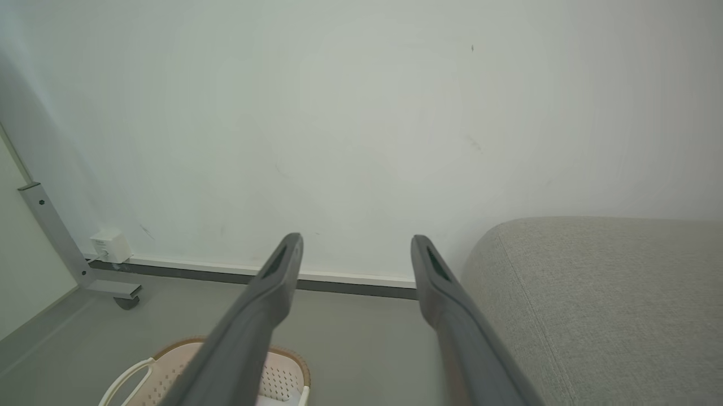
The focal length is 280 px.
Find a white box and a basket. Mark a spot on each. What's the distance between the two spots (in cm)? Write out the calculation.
White box: at (109, 241), depth ~ 82.3 cm
Basket: at (284, 385), depth ~ 50.6 cm
Difference in the image plane ~ 67.5 cm
Depth difference = 82.3 - 50.6 = 31.7 cm
Distance = sqrt(difference in the image plane**2 + depth difference**2) = sqrt(67.5**2 + 31.7**2) = 74.6 cm
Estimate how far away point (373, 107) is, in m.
0.55
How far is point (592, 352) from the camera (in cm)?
24.3
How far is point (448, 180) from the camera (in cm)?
58.9
